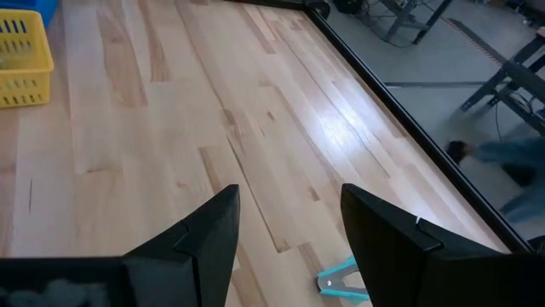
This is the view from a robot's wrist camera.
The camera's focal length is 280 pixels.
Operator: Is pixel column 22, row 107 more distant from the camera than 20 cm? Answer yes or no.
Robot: yes
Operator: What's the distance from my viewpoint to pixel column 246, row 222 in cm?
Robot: 31 cm
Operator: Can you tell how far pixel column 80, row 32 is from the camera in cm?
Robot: 42 cm
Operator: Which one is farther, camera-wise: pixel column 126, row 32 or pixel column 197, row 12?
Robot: pixel column 197, row 12
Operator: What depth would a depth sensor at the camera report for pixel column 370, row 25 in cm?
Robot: 333 cm
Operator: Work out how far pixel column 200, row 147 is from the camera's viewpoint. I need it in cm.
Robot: 36 cm
